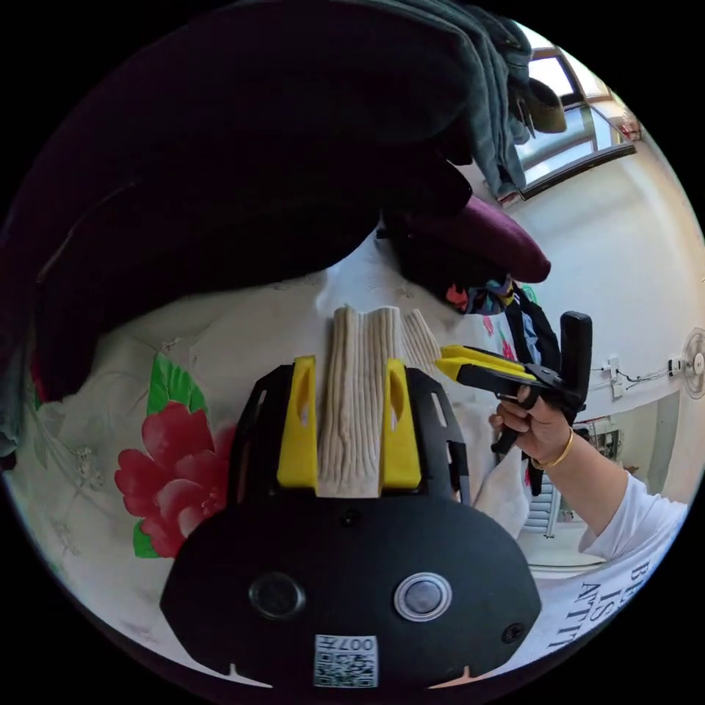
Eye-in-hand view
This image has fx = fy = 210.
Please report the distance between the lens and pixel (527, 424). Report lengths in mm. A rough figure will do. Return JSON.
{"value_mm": 195}

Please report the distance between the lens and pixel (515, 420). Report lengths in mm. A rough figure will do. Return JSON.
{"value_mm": 203}

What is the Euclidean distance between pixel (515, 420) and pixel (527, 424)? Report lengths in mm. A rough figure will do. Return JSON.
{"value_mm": 18}

